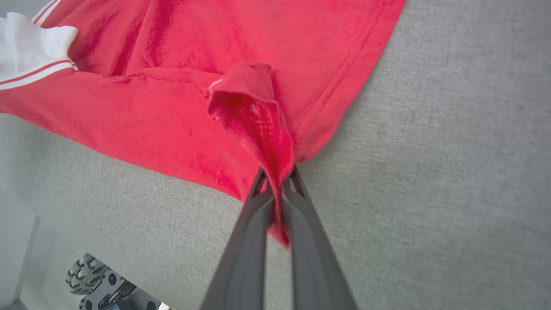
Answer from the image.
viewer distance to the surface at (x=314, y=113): 15.2 cm
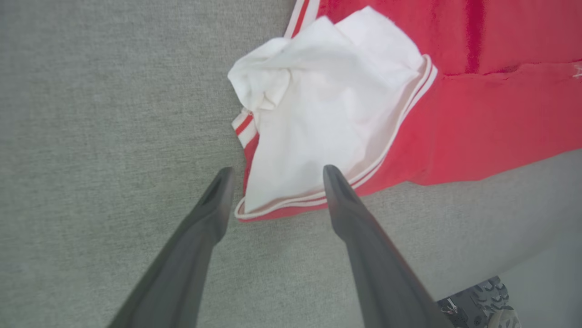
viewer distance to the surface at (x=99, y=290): 13.2 cm
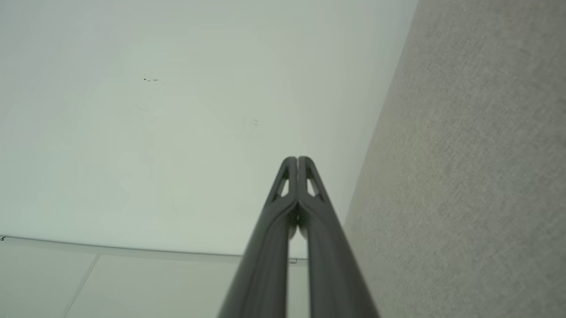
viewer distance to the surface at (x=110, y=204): 90.2 cm
